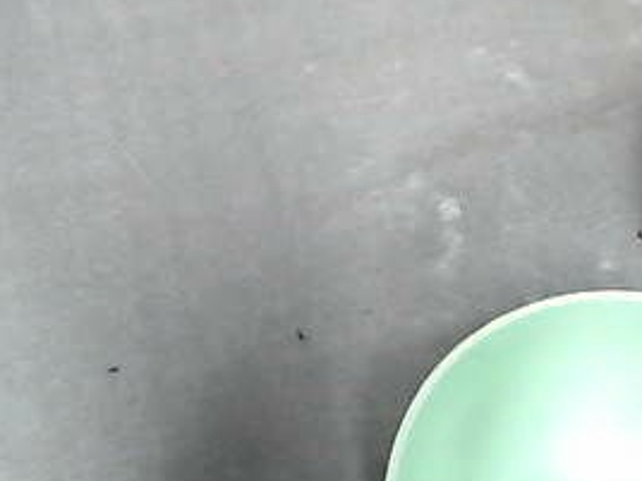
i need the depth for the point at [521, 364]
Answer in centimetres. It's about 35.9 centimetres away.
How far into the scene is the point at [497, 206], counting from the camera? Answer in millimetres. I'd estimate 458 millimetres.
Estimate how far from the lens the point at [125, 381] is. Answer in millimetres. 425 millimetres or so.
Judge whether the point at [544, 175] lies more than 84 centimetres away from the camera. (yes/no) no
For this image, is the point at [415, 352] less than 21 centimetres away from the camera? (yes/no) no
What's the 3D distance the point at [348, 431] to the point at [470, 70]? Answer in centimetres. Roughly 18.3 centimetres in a straight line.
